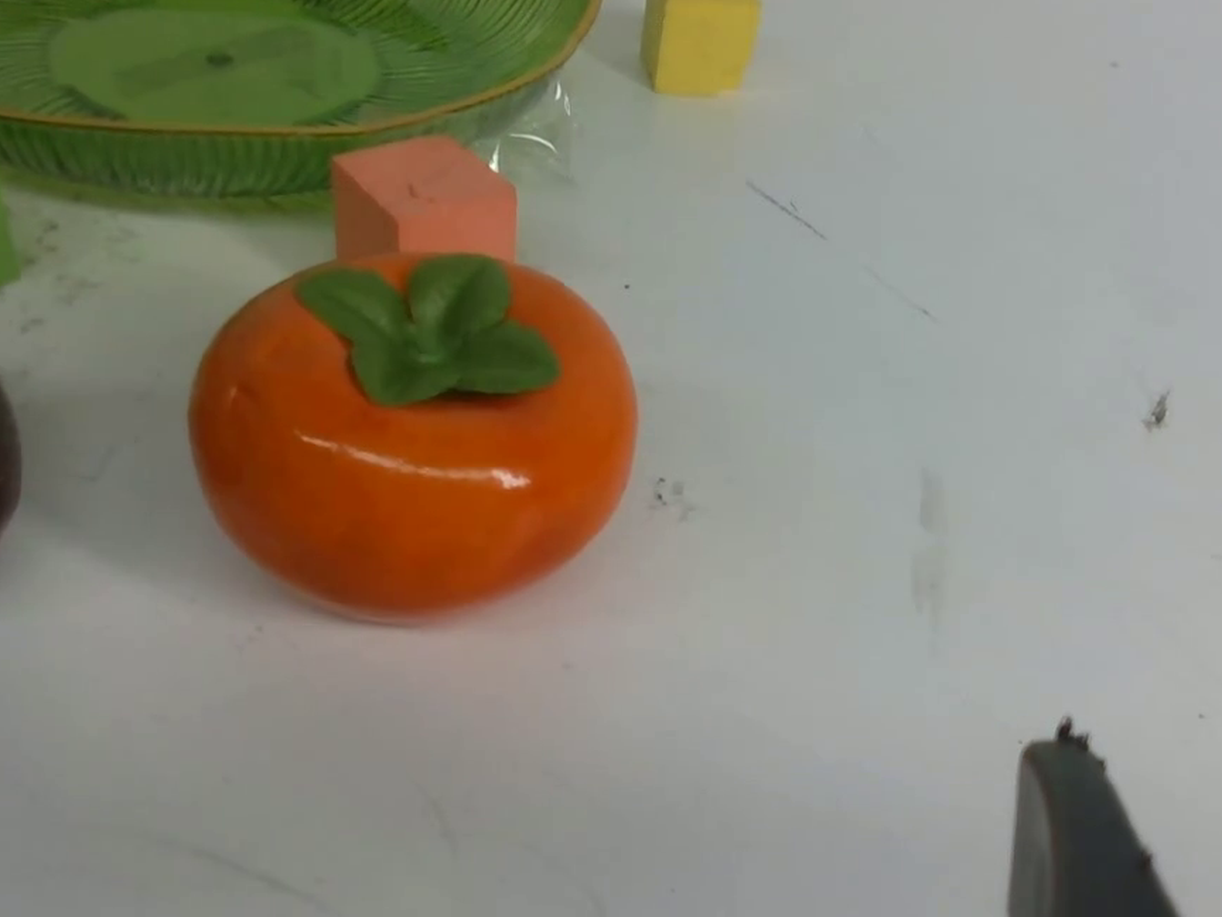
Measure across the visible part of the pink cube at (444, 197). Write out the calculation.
Actual size ≈ 4.8 cm
Edges: (333, 196), (516, 199)
Size in pixels = √((516 - 333)² + (199 - 196)²) = 183 px
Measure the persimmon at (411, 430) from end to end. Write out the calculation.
Actual size ≈ 8.7 cm
Edges: (203, 493), (627, 366)
Size in pixels = √((627 - 203)² + (493 - 366)²) = 443 px
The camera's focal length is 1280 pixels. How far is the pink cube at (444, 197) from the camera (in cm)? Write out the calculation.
Distance from the camera = focal length · actual size / size in pixels = 1280 · 4.8 / 183 = 33.6 cm
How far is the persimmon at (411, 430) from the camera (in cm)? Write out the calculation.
Distance from the camera = focal length · actual size / size in pixels = 1280 · 8.7 / 443 = 25.1 cm
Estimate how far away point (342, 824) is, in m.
0.24
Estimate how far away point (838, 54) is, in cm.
51.8
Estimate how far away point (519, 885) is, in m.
0.23
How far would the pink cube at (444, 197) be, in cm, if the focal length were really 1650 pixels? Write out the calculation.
Distance from the camera = focal length · actual size / size in pixels = 1650 · 4.8 / 183 = 43.3 cm
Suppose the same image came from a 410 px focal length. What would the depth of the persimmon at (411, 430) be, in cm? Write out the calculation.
Distance from the camera = focal length · actual size / size in pixels = 410 · 8.7 / 443 = 8.1 cm
